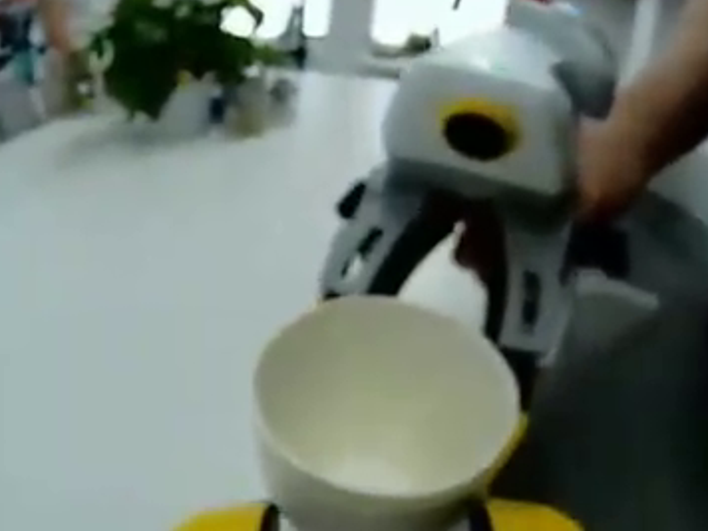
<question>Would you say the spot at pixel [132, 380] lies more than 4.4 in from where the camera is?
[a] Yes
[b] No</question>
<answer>[a] Yes</answer>
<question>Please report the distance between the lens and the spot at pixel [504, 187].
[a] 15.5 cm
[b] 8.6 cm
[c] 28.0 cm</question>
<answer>[a] 15.5 cm</answer>
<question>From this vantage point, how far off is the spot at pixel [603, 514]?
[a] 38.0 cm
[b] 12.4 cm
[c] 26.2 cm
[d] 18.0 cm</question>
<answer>[d] 18.0 cm</answer>
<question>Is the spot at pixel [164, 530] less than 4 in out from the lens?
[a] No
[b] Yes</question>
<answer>[a] No</answer>
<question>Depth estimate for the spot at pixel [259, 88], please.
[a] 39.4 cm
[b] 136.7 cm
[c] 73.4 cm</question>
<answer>[c] 73.4 cm</answer>
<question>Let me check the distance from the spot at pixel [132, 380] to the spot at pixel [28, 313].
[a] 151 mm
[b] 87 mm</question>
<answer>[a] 151 mm</answer>
